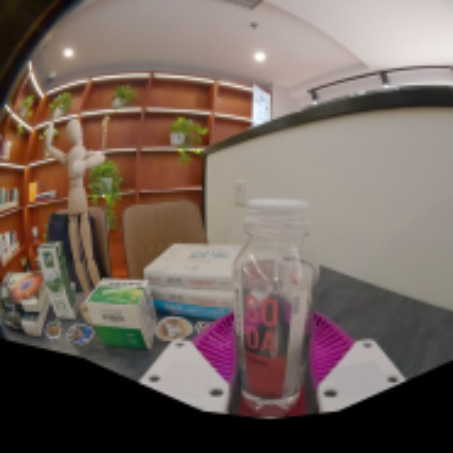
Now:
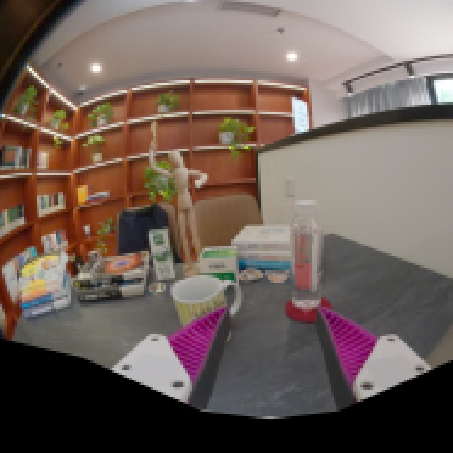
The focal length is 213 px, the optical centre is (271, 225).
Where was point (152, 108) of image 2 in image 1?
[107, 101]
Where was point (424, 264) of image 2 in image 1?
[433, 300]
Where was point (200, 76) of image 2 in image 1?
[161, 70]
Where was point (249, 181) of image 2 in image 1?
[196, 189]
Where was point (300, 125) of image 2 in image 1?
[260, 118]
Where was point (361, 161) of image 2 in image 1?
[344, 159]
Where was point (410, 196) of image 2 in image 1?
[418, 207]
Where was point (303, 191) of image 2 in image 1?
[257, 198]
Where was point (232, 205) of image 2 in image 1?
[170, 214]
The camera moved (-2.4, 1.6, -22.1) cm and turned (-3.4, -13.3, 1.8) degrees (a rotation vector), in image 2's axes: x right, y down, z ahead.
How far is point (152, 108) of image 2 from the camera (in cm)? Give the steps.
In image 1: (107, 101)
Lens distortion: too large to triangulate
Depth by eye ≈ 198.3 cm
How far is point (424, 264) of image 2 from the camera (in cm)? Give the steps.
In image 1: (433, 300)
Lens distortion: too large to triangulate
Depth by eye ≈ 45.2 cm
